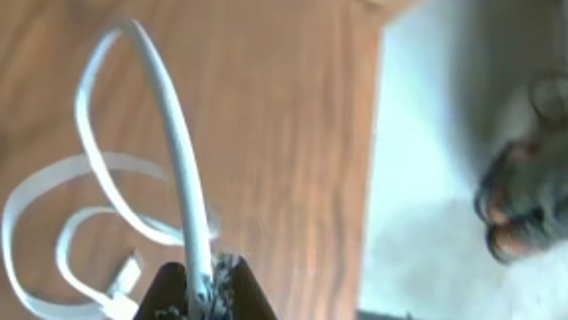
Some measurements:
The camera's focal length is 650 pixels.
Input: Could you figure out which of the surface at (2,239) and the surface at (380,313) is farther away?
Output: The surface at (380,313).
Input: Could you figure out which of the surface at (527,161) and the surface at (294,315) is farther away?
Output: The surface at (527,161).
Input: Could you figure out which of the surface at (298,134) and the surface at (449,22) is farther away?
Output: The surface at (449,22).
